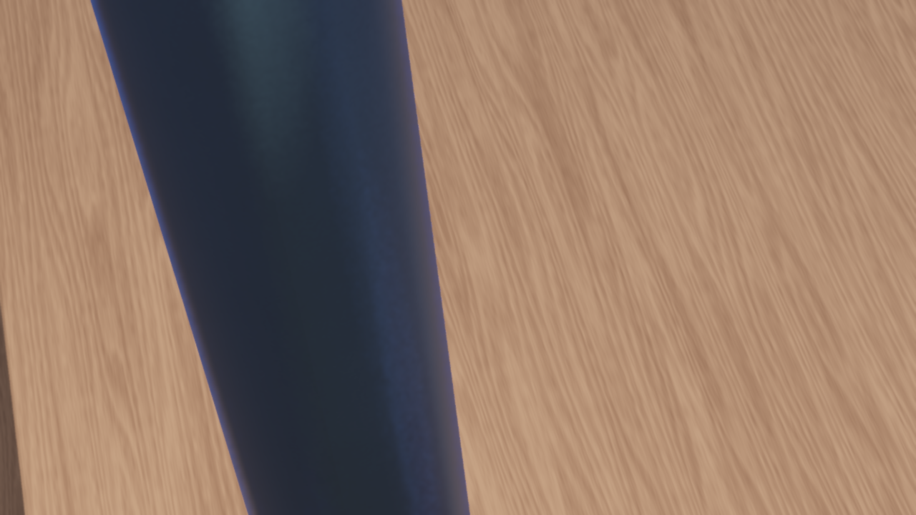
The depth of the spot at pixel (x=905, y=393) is 78.4 centimeters.
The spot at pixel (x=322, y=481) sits 33.9 centimeters from the camera.
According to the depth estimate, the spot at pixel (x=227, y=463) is 80.8 centimeters from the camera.
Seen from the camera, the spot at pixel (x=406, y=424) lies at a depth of 33.5 centimeters.
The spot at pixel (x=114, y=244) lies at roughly 89.1 centimeters from the camera.
